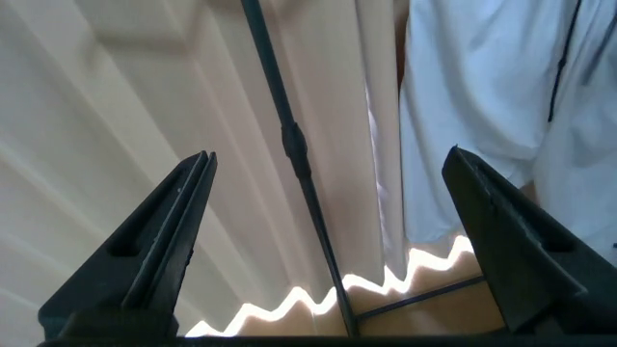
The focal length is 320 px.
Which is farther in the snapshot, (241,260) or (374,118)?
(241,260)

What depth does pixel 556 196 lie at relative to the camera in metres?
0.528

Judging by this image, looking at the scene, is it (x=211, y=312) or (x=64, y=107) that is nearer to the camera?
(x=64, y=107)

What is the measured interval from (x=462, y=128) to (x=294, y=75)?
1.120 ft

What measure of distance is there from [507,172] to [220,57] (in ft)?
1.815

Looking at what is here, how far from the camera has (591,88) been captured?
1.300 feet

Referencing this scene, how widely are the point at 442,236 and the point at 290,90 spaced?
2.076 ft

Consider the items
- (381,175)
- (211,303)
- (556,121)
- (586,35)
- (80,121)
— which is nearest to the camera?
(586,35)

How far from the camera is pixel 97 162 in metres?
0.631

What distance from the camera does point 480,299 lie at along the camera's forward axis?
1.009m

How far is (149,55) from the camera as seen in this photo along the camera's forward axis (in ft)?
1.690

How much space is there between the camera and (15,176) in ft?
1.987

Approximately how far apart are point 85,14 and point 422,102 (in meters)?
0.586

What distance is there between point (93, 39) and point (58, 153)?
0.252m

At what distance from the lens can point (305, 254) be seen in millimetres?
932

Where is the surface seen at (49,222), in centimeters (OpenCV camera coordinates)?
(-57.3, 11.2, 69.9)

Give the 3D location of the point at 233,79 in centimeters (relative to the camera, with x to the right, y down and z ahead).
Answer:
(-12.5, -16.1, 54.8)

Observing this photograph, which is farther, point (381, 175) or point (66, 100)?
point (381, 175)

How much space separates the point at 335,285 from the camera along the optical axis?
751mm

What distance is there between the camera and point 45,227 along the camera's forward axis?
706mm

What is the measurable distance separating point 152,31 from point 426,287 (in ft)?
3.541

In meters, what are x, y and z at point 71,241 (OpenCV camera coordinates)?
(-0.561, 0.167, 0.750)

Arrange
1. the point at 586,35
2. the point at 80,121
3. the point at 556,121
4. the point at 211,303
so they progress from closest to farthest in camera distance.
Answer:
1. the point at 586,35
2. the point at 556,121
3. the point at 80,121
4. the point at 211,303
